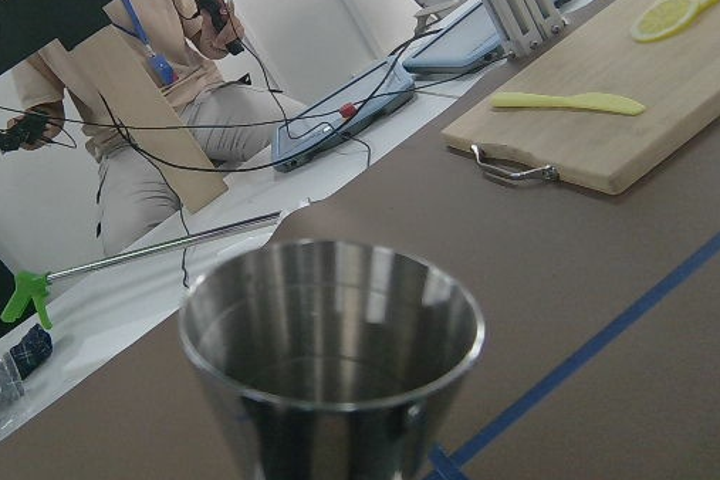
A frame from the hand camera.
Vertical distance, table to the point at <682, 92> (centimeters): 2
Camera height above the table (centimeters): 28
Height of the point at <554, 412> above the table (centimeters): 0
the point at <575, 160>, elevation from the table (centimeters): 2
